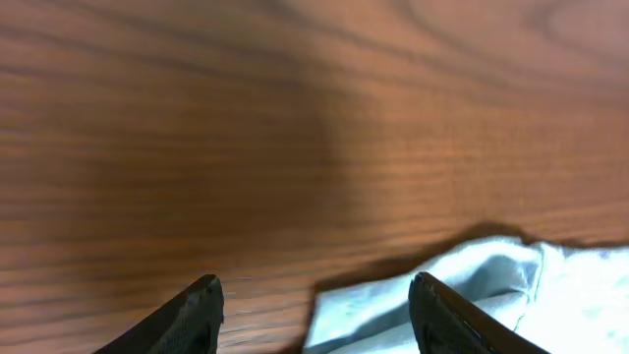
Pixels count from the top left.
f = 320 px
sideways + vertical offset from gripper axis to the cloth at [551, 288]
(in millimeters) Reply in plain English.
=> Shift 137 millimetres right and 67 millimetres down.
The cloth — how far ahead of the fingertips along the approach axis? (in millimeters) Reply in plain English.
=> About 67 millimetres along the axis.
